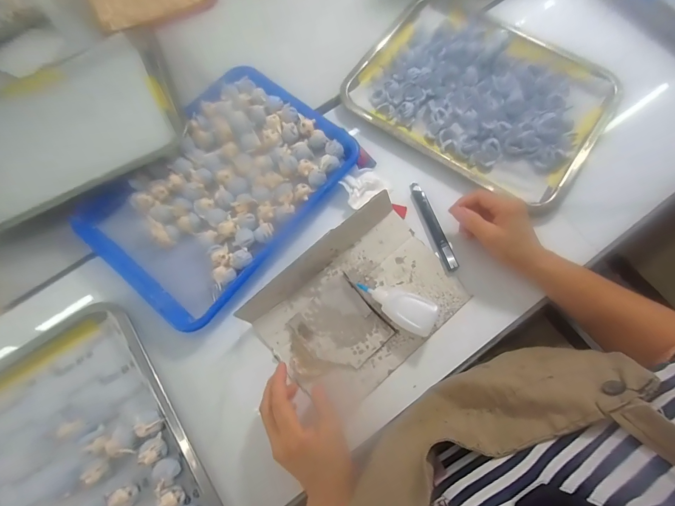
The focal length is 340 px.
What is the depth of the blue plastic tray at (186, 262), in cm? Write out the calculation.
Edge pixels: (126, 281), (304, 103)
True span ≈ 34.4 cm
Span in the image = sqrt((304 - 126)^2 + (281 - 103)^2) = 252 px
Distance from the camera = focal length * true span / span in the image = 340 * 34.4 / 252 = 46.4 cm
